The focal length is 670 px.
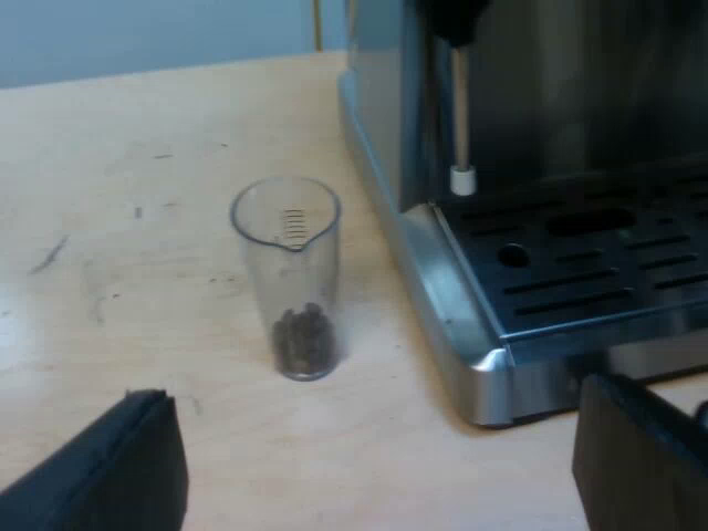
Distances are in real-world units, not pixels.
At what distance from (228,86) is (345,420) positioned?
0.363 meters

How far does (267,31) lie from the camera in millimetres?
1004

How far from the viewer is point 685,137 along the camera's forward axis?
42.4 cm

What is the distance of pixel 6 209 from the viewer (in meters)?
0.486

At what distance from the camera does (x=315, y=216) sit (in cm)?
34.1

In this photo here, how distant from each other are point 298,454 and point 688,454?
281 millimetres

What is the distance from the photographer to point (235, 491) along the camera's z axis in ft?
1.103

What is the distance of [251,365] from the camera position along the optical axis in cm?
39.0

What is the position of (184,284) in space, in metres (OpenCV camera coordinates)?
(-0.115, 0.002, 0.435)

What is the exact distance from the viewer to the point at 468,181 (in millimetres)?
367

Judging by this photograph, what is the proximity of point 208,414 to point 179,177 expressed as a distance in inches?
8.53

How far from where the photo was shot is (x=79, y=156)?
530 millimetres

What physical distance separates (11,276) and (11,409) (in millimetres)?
108

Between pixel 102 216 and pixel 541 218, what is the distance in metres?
0.303

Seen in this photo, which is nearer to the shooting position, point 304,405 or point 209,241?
point 304,405

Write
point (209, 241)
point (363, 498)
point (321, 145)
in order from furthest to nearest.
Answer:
point (321, 145), point (209, 241), point (363, 498)

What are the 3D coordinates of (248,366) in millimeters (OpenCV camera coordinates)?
(-66, 49, 389)

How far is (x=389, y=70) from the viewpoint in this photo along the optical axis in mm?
374

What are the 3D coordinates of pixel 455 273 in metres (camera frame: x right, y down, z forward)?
(0.050, -0.005, 0.366)

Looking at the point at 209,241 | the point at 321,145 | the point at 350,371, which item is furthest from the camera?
the point at 321,145

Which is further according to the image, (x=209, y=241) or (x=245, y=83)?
(x=245, y=83)

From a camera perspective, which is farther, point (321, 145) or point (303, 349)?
point (321, 145)

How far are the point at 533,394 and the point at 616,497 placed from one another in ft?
0.784
